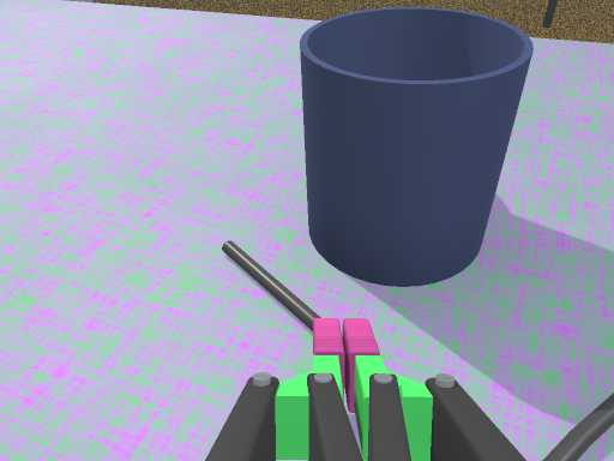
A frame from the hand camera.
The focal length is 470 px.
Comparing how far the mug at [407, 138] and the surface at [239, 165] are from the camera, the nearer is the mug at [407, 138].
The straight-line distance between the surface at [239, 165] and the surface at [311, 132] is 0.11 metres.
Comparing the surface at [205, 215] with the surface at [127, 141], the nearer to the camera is the surface at [205, 215].
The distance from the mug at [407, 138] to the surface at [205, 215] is 0.13 metres.
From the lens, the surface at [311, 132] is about 0.20 metres away.
